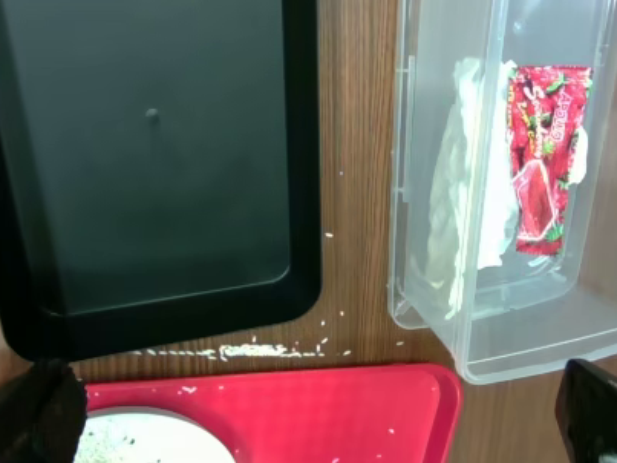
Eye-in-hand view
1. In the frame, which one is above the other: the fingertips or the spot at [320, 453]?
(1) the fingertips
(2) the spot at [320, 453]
1
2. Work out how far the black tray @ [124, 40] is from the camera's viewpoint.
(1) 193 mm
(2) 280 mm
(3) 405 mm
2
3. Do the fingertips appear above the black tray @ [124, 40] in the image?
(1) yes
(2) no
2
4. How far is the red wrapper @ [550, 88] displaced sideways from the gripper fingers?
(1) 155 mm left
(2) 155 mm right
2
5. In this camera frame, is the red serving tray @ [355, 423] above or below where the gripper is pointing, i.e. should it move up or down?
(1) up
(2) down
2
